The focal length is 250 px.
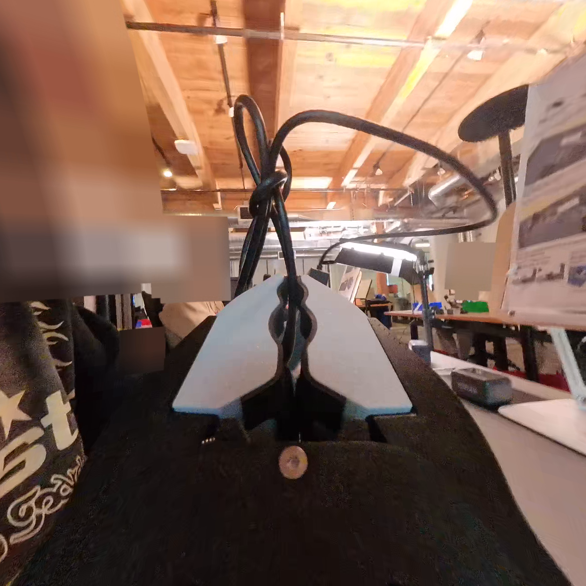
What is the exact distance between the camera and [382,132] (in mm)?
117

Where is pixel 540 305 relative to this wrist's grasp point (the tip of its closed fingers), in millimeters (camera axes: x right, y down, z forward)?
(377, 27, 230)

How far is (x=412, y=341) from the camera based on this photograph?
2.412 ft

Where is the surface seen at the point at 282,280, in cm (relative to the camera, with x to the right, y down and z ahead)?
(-0.5, -0.6, 11.9)

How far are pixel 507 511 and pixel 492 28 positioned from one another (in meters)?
3.924

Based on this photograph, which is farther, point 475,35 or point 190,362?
point 475,35

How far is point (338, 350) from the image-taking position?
8.1 cm

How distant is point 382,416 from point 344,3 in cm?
321.0

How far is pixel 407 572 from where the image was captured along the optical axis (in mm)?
38

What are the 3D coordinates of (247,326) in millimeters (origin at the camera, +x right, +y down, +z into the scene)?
(-17, 12, 90)

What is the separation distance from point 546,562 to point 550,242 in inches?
20.00

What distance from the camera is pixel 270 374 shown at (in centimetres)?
7.2

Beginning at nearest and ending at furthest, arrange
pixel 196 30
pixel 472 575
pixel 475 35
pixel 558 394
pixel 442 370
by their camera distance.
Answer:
1. pixel 472 575
2. pixel 558 394
3. pixel 442 370
4. pixel 196 30
5. pixel 475 35

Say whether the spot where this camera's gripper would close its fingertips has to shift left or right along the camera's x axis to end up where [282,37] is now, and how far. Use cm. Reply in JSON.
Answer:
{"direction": "left", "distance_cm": 8.1}

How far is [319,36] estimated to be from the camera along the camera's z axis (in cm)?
183.7

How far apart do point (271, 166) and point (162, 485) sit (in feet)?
0.394

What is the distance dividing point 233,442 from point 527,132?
689 millimetres

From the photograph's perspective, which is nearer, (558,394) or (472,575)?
(472,575)

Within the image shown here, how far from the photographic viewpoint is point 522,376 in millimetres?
1741

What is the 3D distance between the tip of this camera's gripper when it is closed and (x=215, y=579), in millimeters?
120

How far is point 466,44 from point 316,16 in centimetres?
127.0

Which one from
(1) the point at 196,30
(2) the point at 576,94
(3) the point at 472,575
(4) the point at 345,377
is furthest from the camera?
(1) the point at 196,30

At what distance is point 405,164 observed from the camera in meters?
4.655

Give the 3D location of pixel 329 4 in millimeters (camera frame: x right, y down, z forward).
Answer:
(304, -2429, 2069)

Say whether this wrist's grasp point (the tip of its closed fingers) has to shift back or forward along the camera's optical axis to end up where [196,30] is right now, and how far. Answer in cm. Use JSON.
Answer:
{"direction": "forward", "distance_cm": 161.2}

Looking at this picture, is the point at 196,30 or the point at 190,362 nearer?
the point at 190,362

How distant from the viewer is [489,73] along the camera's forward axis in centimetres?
283.1
